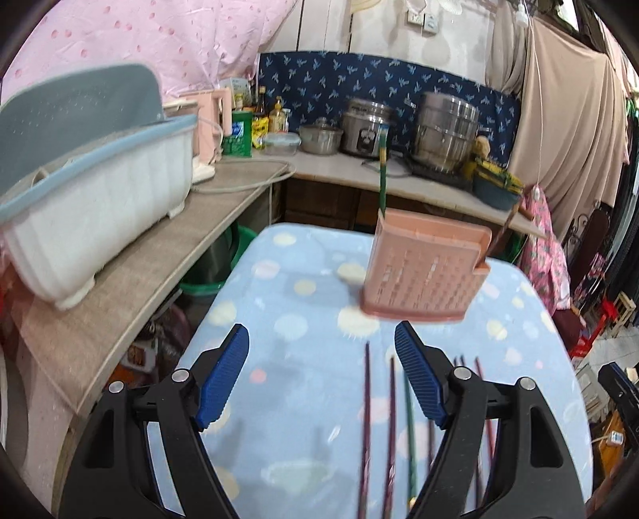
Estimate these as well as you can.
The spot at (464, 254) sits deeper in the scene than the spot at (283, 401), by 4 centimeters.
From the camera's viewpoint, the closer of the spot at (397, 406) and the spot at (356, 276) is the spot at (397, 406).
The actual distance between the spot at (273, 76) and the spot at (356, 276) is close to 122 centimeters.
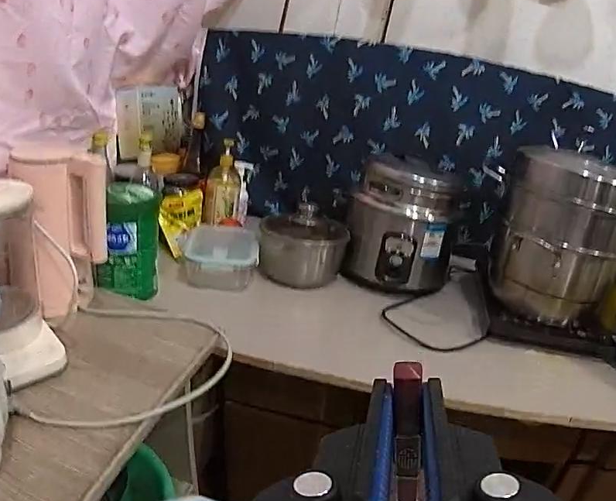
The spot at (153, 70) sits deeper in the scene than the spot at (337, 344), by 29 centimeters.
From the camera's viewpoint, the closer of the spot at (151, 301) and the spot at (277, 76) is the spot at (151, 301).
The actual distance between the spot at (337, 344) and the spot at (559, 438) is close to 47 centimeters.
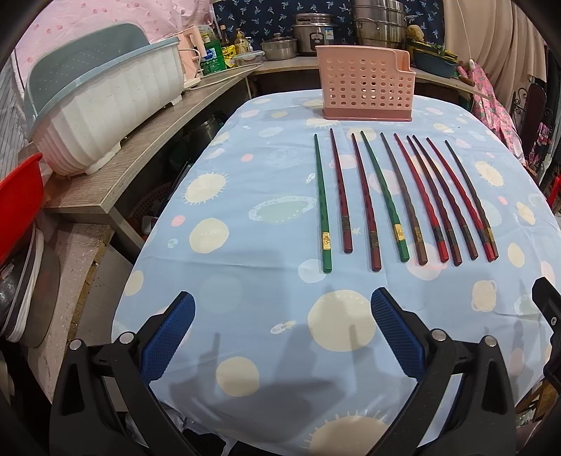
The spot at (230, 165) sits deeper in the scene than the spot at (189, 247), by 9 centimeters.
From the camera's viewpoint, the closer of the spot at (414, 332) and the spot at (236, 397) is the spot at (414, 332).
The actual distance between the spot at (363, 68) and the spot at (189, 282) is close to 41 centimeters.
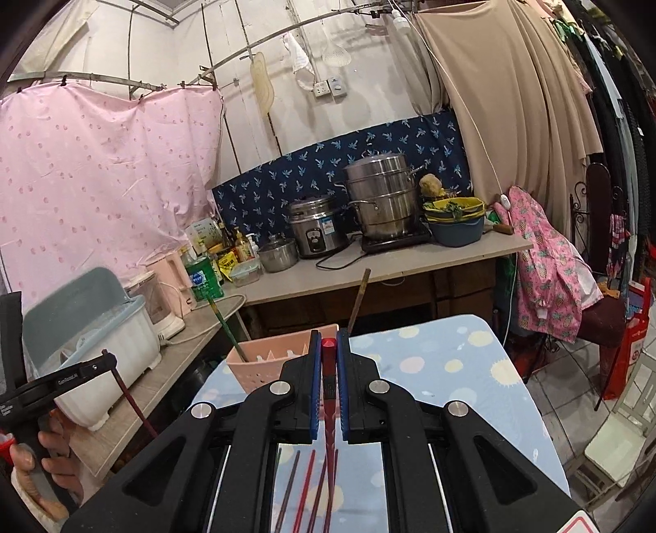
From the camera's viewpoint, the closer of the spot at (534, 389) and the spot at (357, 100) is the spot at (534, 389).
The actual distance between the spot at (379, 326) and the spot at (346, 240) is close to 44 centimeters.
